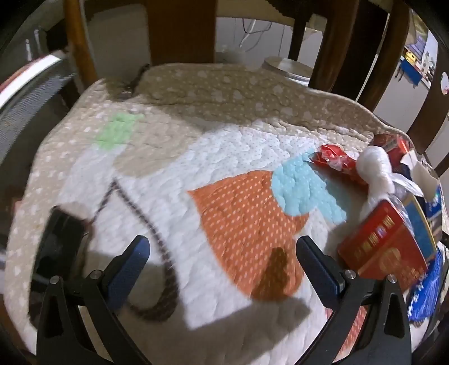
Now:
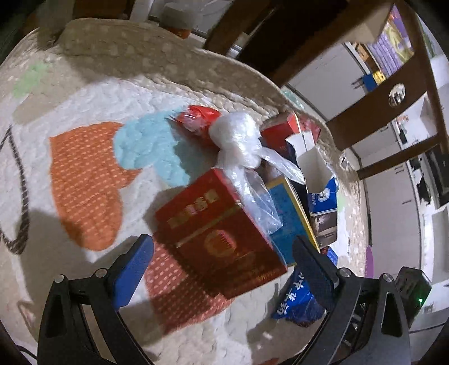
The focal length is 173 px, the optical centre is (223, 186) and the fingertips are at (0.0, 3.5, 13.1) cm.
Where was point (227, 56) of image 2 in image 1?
[331, 93]
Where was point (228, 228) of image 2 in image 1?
[396, 245]
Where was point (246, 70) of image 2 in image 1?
[349, 104]
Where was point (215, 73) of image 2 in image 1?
[327, 111]
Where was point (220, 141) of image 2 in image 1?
[368, 176]
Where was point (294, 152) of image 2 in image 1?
[409, 171]
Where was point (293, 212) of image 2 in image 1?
[421, 222]
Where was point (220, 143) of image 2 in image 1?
[369, 178]
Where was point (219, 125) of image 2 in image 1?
[367, 163]
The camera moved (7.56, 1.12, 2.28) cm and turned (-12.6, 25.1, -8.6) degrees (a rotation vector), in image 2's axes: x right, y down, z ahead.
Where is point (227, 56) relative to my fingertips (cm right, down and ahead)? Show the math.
Same point in image 1: (331, 93)
Lens distortion: too large to triangulate
Depth ≈ 16.3 cm
Right of the camera ≈ 0.5 cm
Down from the camera ≈ -15.5 cm
Offset = (right, down, depth) - fingertips = (0.5, -15.5, 16.3) - (0.0, 3.5, 13.1) = (0.5, -19.0, 3.2) cm
Would the fingertips close on that exact spot? no
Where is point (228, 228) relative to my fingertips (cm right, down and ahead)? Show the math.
Same point in image 1: (396, 245)
Lens distortion: too large to triangulate
Depth ≈ 10.4 cm
Right of the camera = (x - centre x) · depth / focal length = (228 - 223) · 10.4 / 173 = 0.3 cm
Down from the camera = (y - centre y) · depth / focal length = (228 - 186) · 10.4 / 173 = 2.5 cm
Offset = (right, down, depth) - fingertips = (0.3, 2.5, 10.4) - (0.0, 3.5, 13.1) = (0.3, -1.0, -2.7) cm
Would the fingertips close on that exact spot? maybe
